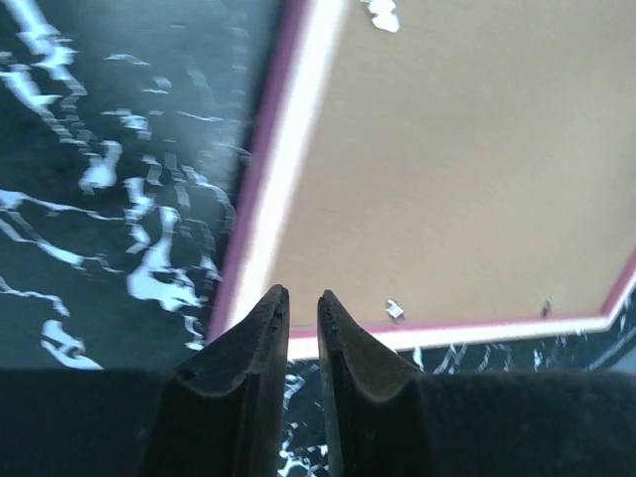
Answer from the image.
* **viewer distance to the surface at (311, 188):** 21.6 cm
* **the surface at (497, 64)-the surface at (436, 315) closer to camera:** the surface at (497, 64)
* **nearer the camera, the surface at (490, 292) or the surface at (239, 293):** the surface at (239, 293)
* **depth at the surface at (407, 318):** 30.2 cm
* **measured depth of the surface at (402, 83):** 21.7 cm
